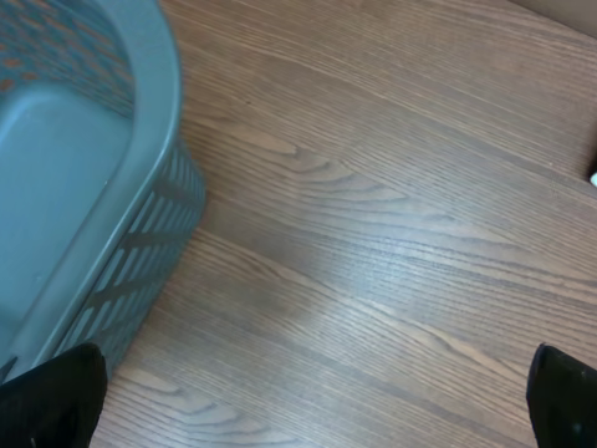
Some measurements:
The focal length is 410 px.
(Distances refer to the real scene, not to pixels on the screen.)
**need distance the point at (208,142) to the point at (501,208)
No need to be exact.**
About 0.33 m.

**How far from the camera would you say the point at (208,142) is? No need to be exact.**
About 0.45 m.

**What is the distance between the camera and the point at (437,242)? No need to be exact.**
About 0.43 m.

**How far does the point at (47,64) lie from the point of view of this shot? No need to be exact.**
About 0.38 m.

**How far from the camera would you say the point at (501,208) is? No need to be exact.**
About 0.43 m.

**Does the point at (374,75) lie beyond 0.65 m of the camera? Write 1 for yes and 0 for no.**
0

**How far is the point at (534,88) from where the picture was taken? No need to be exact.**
About 0.44 m.

